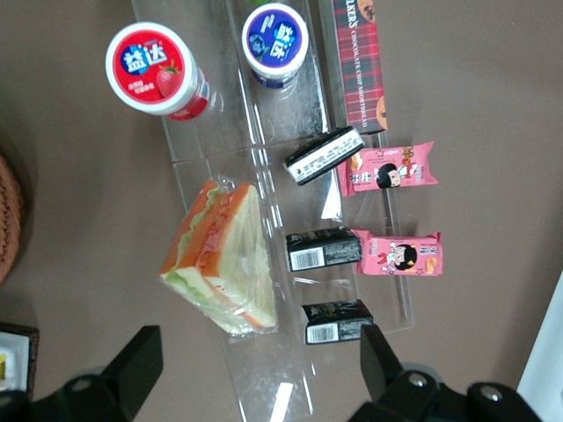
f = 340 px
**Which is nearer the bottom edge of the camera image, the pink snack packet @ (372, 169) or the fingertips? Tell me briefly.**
The fingertips are nearer the bottom of the camera image than the pink snack packet @ (372, 169).

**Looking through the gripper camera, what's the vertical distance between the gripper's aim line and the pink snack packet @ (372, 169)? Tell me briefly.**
Jog 7.1 cm up.

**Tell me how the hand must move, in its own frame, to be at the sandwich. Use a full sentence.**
You'd move 3.4 cm to the left, 1.2 cm up and 5.7 cm forward.

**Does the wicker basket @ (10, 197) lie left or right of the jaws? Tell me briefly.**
Should be left.

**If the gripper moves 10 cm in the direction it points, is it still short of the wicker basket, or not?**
yes

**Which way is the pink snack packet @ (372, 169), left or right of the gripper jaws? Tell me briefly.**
Right, as far as I can tell.

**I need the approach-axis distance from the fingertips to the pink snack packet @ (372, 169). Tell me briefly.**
The pink snack packet @ (372, 169) is 25.8 cm ahead.

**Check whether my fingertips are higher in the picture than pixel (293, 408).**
Yes.

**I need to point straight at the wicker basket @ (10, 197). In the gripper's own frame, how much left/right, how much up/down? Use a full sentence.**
It's 31.0 cm to the left and 3.9 cm up in the gripper's frame.

